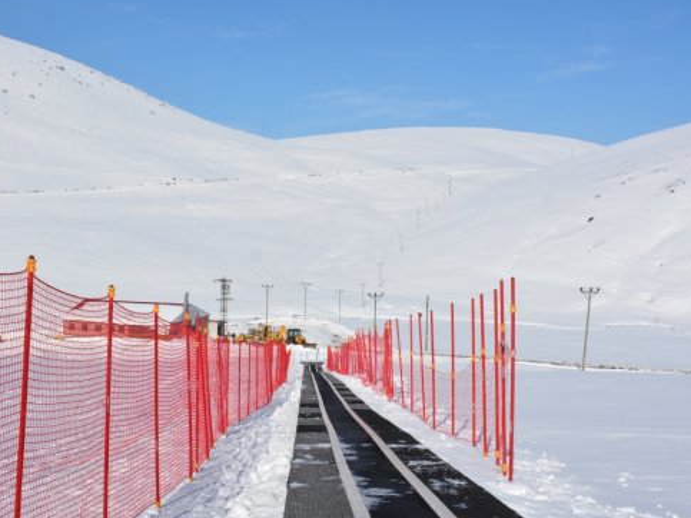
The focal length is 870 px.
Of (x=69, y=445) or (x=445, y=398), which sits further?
(x=445, y=398)

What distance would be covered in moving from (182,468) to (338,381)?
113 feet

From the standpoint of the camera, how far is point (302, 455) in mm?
15308

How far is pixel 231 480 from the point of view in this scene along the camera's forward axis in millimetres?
12295

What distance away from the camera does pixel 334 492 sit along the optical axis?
11.6 metres

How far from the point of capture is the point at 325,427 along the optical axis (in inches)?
814

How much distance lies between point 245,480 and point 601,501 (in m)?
4.75

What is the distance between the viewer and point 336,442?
57.2 feet

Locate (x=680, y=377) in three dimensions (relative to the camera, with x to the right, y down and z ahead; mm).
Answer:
(17339, 6143, 46670)

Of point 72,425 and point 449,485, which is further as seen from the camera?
point 72,425

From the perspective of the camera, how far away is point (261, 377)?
43.7 meters

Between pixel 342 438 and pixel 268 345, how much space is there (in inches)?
641

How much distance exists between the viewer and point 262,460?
45.4ft

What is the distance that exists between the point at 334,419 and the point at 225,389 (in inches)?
122

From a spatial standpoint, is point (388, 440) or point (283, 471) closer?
point (283, 471)

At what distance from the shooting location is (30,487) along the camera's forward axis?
13.9 meters

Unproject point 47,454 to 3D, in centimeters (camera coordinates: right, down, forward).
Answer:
(-590, 388, 1697)

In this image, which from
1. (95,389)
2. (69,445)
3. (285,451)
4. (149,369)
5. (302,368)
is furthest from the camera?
(302,368)

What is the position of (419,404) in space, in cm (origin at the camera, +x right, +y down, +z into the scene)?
(247, 486, 2942)

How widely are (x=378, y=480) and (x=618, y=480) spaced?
3.84 m

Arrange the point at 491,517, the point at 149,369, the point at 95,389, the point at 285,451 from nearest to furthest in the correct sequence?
1. the point at 491,517
2. the point at 285,451
3. the point at 95,389
4. the point at 149,369

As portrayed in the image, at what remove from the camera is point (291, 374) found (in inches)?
2367

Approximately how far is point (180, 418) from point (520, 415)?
10367mm
